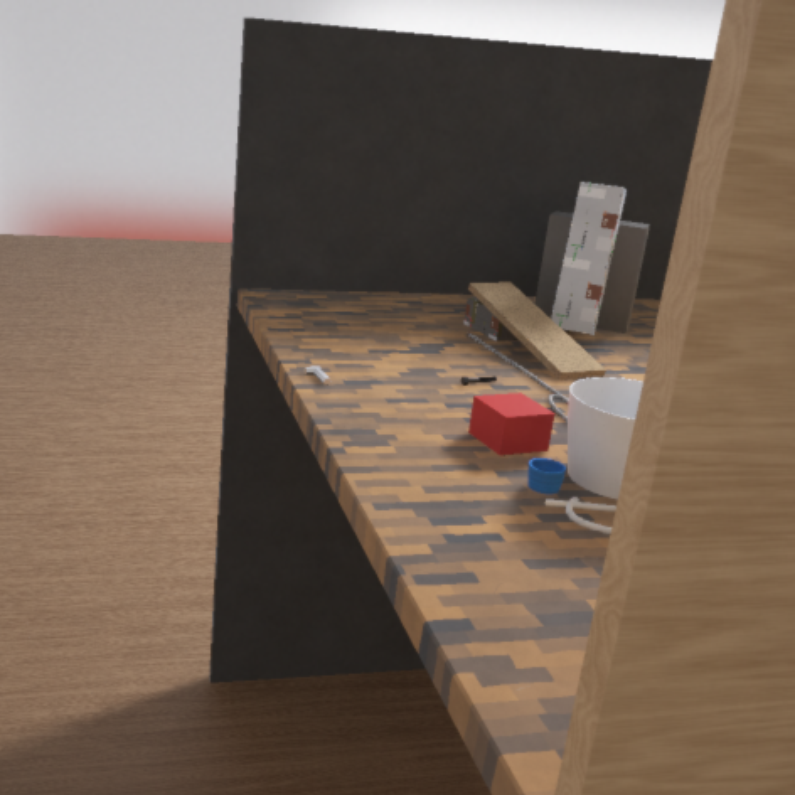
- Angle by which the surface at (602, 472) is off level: 80 degrees
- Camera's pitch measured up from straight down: 70 degrees
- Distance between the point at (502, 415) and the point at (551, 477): 9.6 cm
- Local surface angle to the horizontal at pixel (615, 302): 90 degrees
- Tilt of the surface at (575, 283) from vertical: 15 degrees
